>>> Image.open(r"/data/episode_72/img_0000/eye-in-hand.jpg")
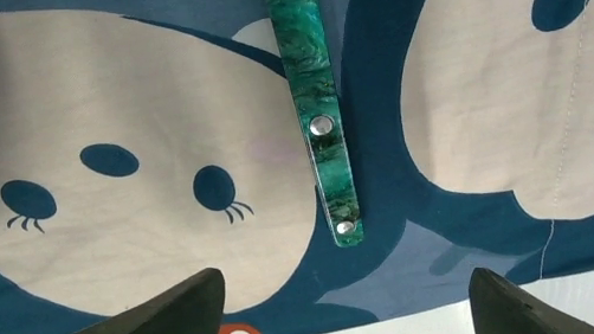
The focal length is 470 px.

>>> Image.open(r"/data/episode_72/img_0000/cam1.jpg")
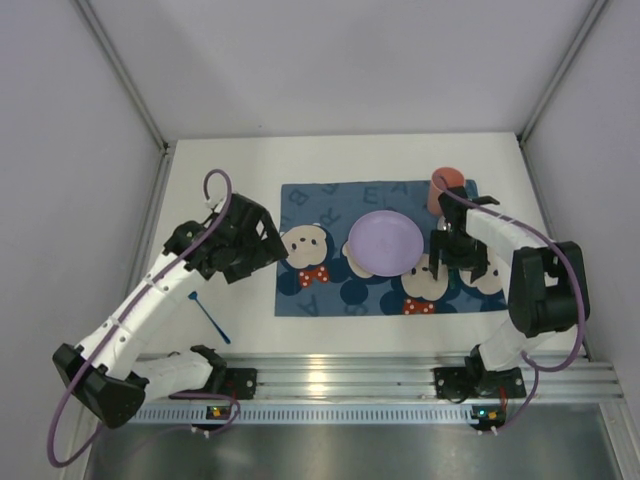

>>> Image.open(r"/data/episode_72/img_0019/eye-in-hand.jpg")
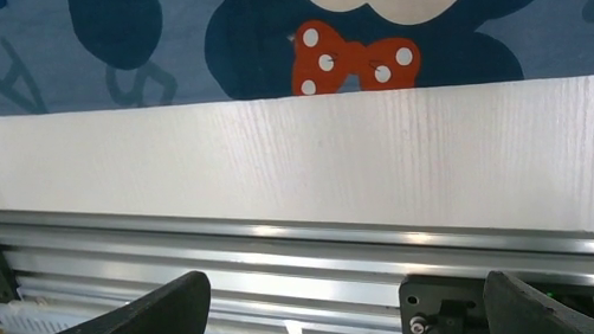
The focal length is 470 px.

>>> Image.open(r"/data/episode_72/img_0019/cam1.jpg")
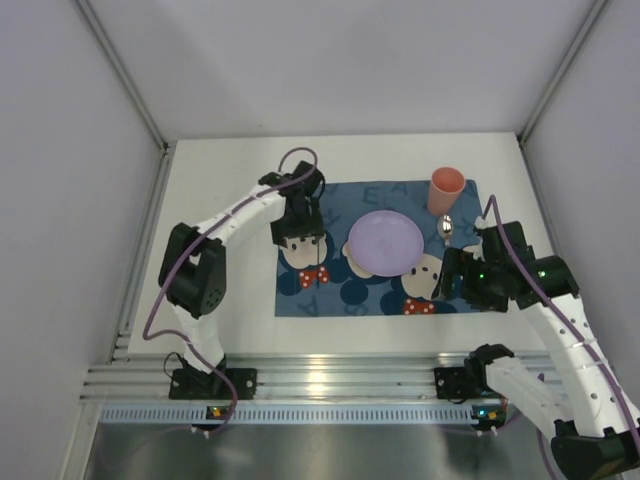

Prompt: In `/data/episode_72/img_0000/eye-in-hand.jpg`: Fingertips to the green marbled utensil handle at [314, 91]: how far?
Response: 2.3 inches

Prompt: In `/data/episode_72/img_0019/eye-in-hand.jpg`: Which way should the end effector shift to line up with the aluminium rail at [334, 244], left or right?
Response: Left

